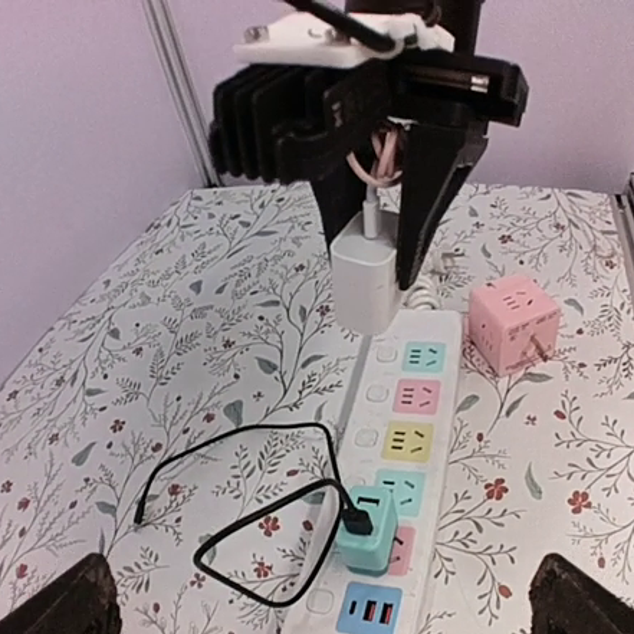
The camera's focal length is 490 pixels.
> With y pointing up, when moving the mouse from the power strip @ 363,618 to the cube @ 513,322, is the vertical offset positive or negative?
positive
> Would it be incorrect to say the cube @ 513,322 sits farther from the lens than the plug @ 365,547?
no
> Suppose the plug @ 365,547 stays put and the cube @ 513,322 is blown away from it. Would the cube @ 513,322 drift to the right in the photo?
yes
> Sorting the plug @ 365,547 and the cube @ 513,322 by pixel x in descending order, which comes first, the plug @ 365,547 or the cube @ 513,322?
the cube
